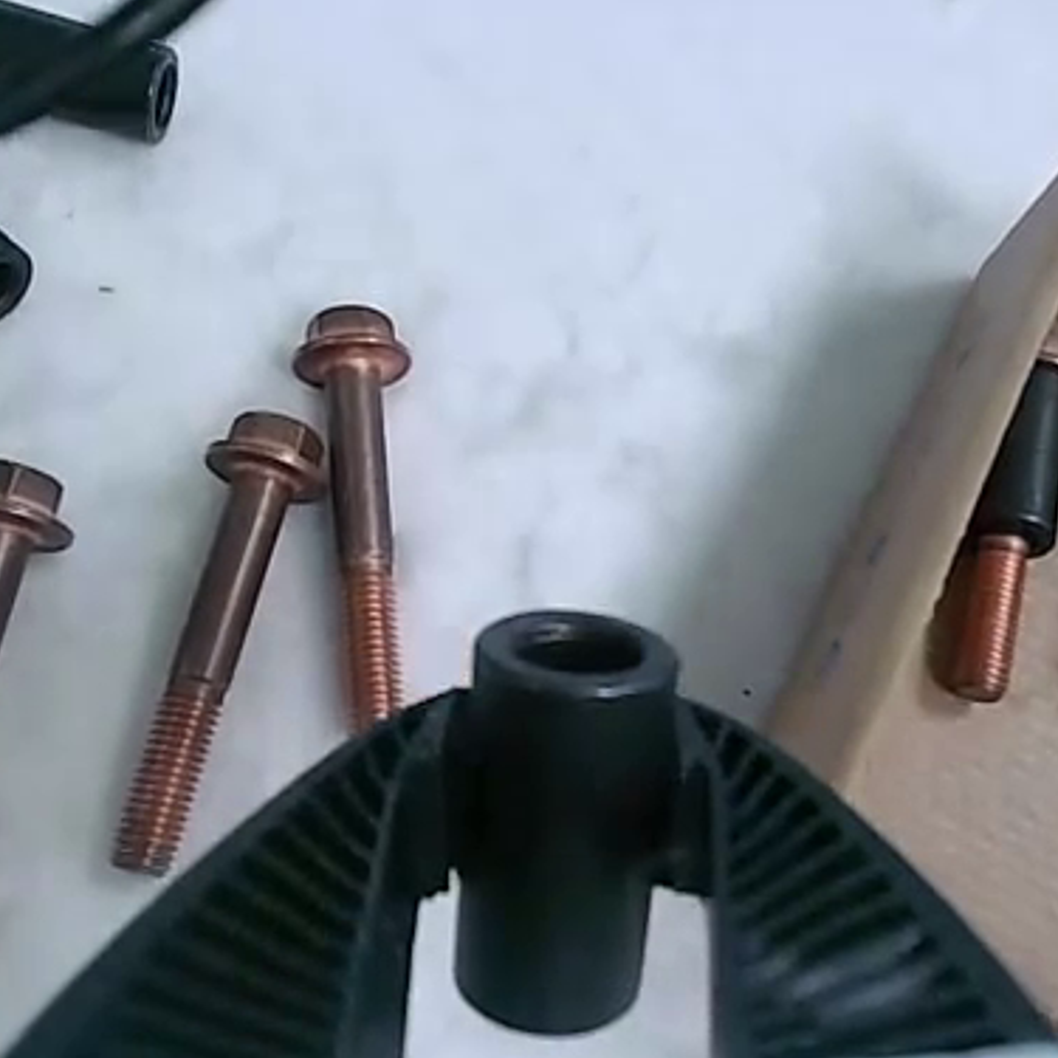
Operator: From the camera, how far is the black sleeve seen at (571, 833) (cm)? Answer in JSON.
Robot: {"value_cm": 11.8}
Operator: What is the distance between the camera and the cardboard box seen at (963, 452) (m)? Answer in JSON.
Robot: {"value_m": 0.205}
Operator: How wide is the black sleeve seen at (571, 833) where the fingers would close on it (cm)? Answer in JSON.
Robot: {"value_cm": 2.2}
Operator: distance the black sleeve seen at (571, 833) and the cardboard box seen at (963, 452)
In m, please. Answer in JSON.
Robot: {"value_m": 0.113}
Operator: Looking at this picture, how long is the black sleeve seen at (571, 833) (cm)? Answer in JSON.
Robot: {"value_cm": 4.2}
